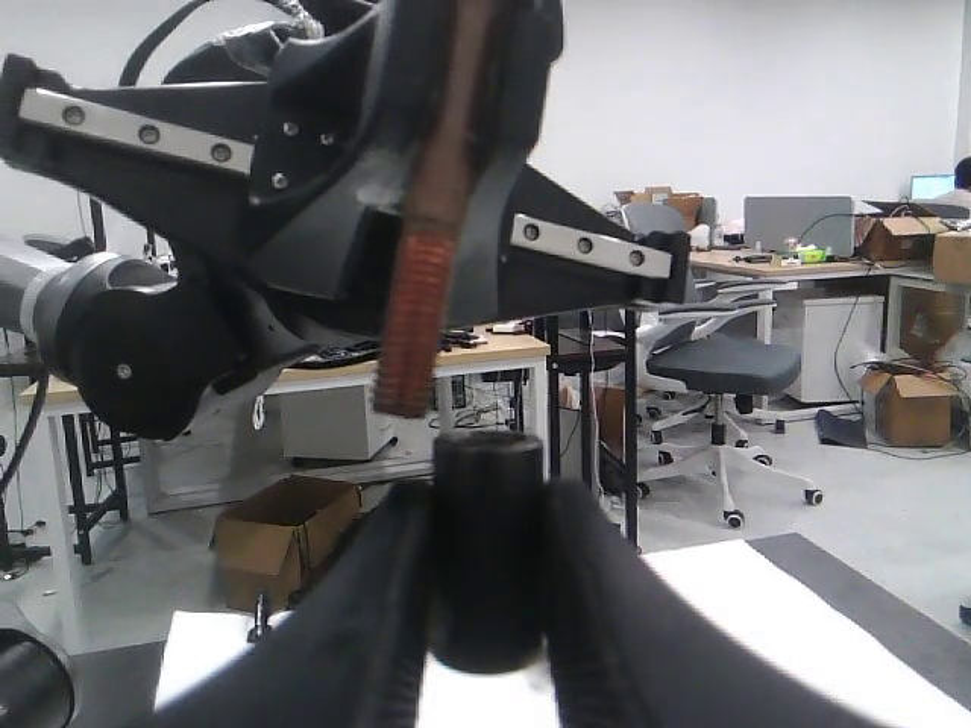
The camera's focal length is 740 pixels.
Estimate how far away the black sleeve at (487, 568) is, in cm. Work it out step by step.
Physical span ≈ 3.4 cm
Endpoints: (487, 431), (487, 672)
Apparent span = 672 - 431 = 241 px
Distance = focal length × physical span / apparent span = 740 × 3.4 / 241 = 10.4 cm
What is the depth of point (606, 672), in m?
0.07
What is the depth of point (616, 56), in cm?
453.8
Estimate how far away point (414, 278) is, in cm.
11.4
